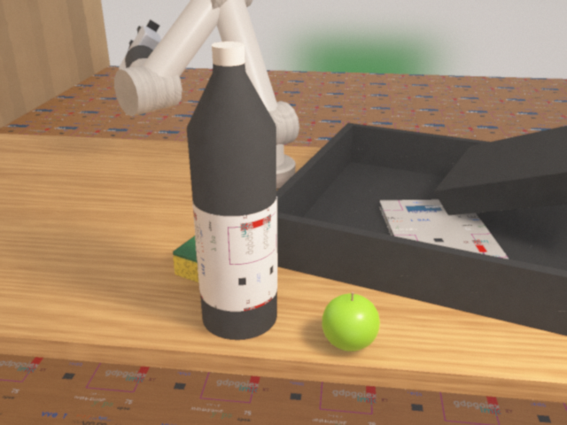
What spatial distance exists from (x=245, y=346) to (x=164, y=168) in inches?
20.73

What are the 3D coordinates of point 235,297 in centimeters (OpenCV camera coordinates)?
(-5.1, 9.1, 59.8)

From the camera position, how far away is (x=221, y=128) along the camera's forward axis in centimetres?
51.8

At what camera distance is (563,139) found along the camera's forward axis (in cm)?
74.6

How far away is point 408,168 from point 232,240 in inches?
21.93

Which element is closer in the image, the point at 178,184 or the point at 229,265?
the point at 229,265

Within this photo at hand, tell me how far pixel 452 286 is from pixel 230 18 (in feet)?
1.811

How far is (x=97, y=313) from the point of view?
66.7cm

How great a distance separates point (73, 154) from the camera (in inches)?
44.01

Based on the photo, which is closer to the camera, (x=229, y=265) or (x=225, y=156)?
(x=225, y=156)

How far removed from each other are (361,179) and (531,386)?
502mm

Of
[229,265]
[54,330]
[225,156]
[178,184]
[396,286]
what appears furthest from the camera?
[178,184]

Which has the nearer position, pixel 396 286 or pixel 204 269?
pixel 204 269

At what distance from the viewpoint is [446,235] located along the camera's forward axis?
0.801 m

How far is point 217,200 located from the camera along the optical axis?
0.548 meters

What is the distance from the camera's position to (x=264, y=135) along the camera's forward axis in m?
0.532

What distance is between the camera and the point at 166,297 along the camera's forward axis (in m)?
0.697

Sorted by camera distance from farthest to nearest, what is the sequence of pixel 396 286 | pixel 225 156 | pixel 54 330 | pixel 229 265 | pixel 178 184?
pixel 178 184 → pixel 396 286 → pixel 54 330 → pixel 229 265 → pixel 225 156

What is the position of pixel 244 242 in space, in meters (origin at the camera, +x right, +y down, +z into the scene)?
(-0.040, 0.030, 0.569)

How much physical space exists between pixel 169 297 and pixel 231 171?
23.7cm

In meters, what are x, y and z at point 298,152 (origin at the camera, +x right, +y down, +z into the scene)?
(0.029, -0.119, 1.126)

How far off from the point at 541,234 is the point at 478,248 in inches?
5.03

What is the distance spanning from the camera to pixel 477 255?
64.1 cm
